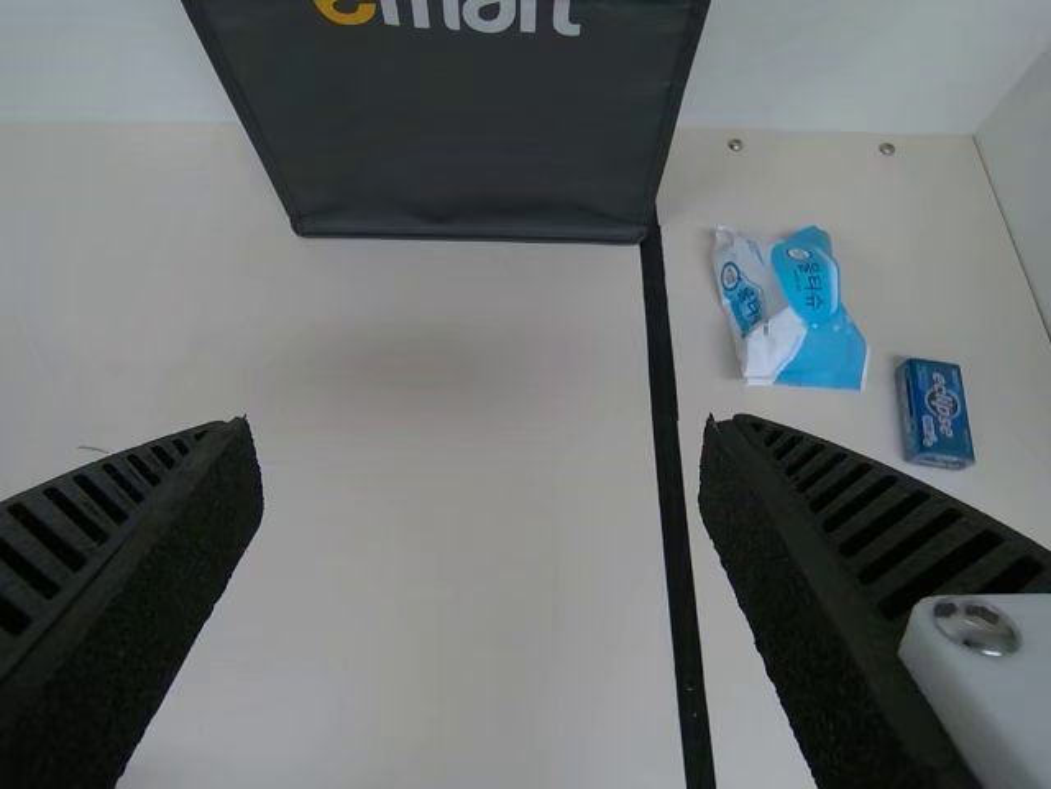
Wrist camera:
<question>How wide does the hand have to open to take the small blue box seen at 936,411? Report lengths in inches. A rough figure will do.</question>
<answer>2</answer>
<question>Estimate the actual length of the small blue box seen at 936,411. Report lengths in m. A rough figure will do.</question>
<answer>0.08</answer>
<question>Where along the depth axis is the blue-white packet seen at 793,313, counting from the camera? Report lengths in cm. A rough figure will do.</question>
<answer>44</answer>
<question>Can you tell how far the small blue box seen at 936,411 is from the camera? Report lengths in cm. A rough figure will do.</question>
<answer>46</answer>
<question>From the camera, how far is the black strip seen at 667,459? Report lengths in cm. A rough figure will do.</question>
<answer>46</answer>
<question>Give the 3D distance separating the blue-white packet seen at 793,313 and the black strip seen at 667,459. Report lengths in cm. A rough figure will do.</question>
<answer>13</answer>
